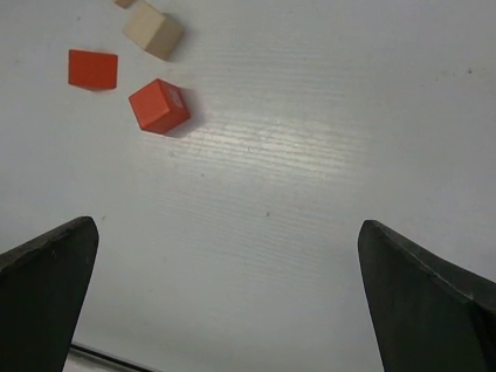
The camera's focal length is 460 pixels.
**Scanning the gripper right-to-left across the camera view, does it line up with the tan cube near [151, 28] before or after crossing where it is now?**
After.

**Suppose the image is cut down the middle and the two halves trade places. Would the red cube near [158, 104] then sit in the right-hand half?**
Yes.

